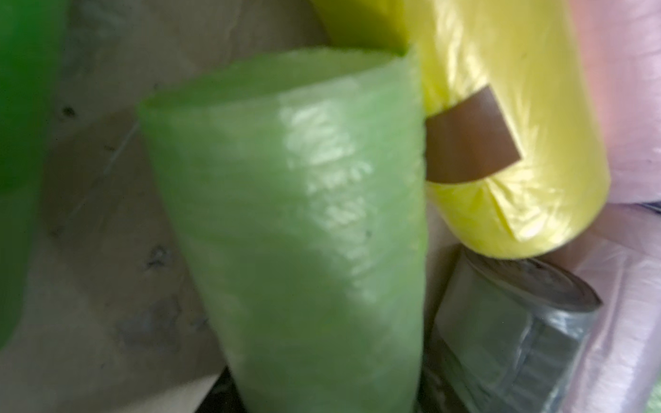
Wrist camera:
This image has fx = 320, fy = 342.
What distance is the surface at [145, 301] from the camera at? Answer: ~8.3 centimeters
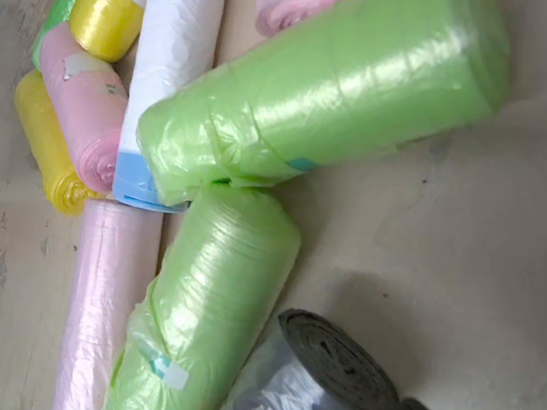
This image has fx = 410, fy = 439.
What distance is the surface at [390, 126] from the camera at? Answer: ~13.8 centimeters
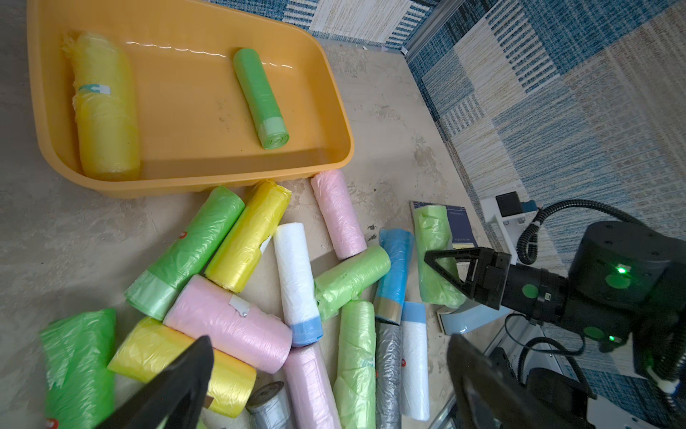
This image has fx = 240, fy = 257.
What distance is the surface at [582, 166] from the camera at? Answer: ~49.4 centimeters
